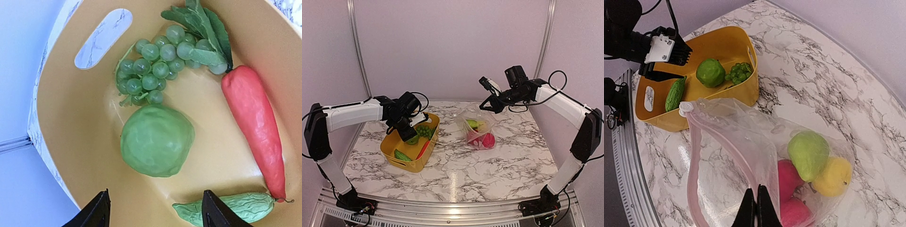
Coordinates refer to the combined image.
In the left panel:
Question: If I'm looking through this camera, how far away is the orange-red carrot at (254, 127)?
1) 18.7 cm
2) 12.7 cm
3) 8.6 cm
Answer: 2)

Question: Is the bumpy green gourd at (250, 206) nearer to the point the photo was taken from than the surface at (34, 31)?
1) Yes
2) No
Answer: 1)

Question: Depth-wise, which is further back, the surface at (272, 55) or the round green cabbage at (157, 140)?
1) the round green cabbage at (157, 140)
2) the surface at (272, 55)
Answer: 1)

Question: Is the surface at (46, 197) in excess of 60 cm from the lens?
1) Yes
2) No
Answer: 2)

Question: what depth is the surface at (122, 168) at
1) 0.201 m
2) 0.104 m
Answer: 1)

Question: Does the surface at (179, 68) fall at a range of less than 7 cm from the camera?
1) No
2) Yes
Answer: 1)

